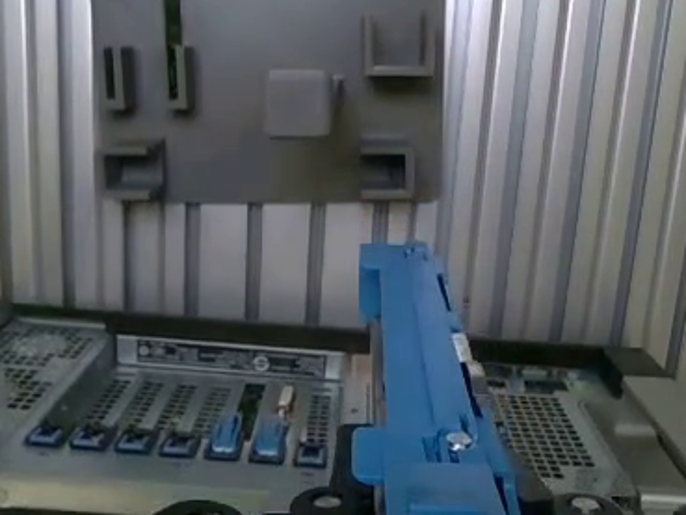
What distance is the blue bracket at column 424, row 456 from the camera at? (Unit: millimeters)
About 131 mm
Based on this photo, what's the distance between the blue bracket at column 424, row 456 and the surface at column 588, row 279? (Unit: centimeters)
About 36.6 cm
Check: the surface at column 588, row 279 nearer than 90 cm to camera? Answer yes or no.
Yes
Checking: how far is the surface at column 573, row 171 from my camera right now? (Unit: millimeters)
About 452 mm
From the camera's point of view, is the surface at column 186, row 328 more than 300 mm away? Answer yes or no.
Yes
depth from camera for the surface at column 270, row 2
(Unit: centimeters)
About 41.9 cm
